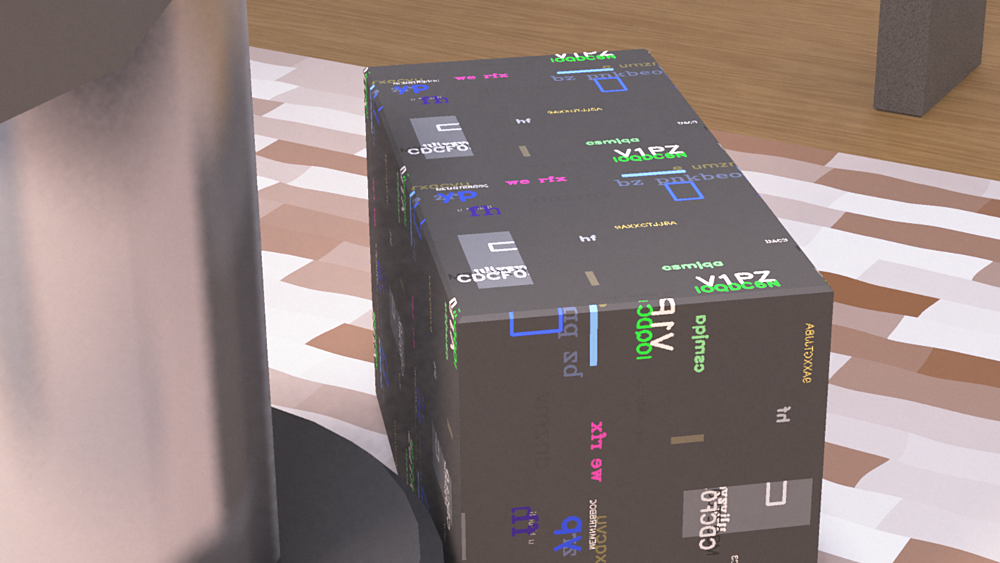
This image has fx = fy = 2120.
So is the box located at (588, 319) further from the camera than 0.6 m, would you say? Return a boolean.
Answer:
False
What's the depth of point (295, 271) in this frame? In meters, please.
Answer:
0.537 m.
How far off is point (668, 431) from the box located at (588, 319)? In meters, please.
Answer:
0.025 m.
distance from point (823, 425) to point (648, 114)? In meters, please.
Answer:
0.089 m.
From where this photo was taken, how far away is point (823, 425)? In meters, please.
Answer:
0.350 m.
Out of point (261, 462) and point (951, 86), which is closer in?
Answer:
Point (261, 462).
